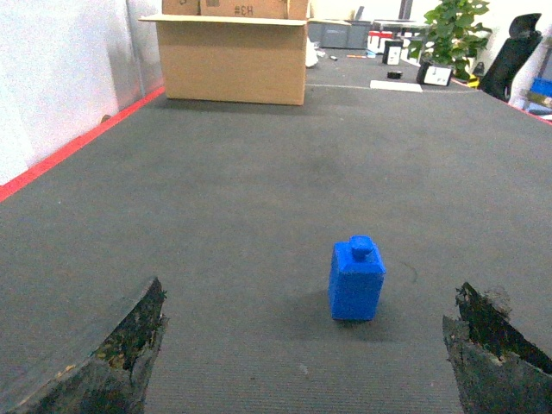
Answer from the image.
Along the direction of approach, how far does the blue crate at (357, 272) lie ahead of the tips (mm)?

185mm

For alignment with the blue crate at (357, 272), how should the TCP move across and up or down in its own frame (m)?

0.062m to the right / 0.147m down

